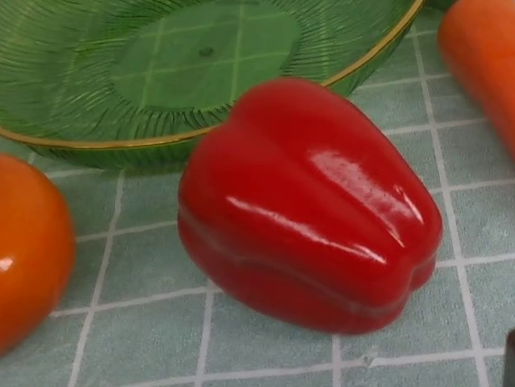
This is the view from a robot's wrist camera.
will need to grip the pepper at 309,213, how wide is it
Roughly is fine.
Approximately 9cm.
